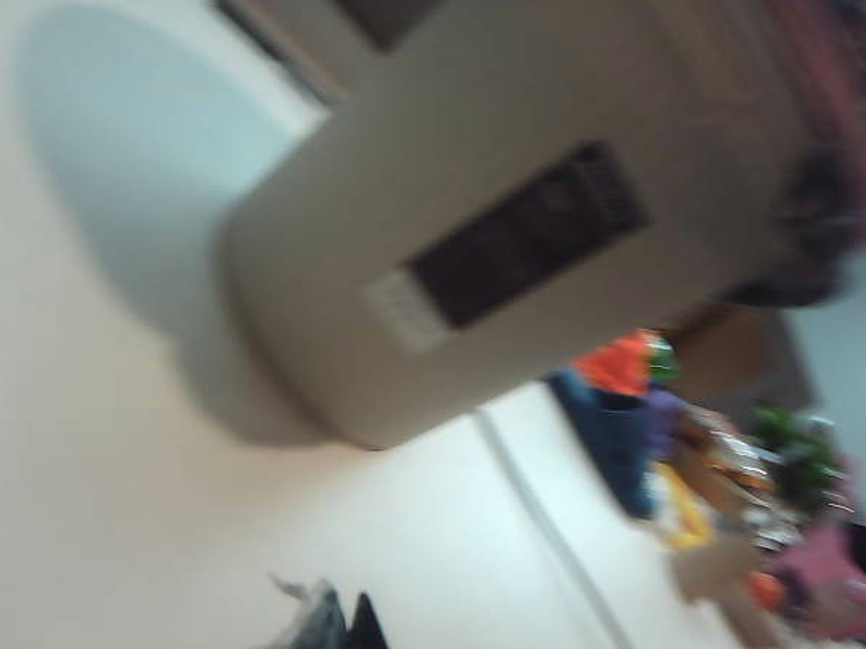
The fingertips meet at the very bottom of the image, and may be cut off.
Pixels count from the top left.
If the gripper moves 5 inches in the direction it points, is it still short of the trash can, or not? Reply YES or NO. YES.
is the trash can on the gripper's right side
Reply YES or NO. YES.
